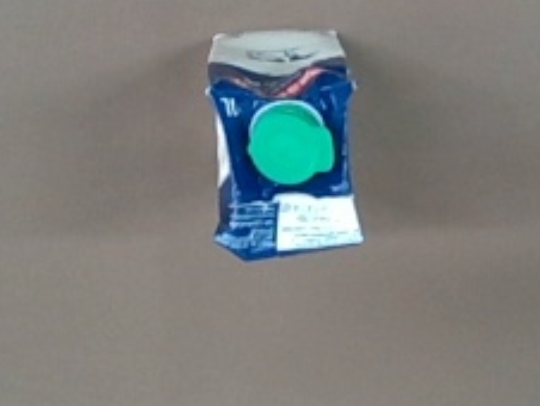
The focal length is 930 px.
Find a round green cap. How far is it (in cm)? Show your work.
Pixel: (292, 149)
Endpoints: (249, 143), (333, 143)
Apparent span = 333 - 249 = 84 px
True span: about 3.4 cm
Distance = focal length * true span / apparent span = 930 * 3.4 / 84 = 37.6 cm
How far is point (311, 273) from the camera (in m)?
0.599
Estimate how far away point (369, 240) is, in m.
0.596
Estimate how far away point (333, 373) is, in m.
0.615
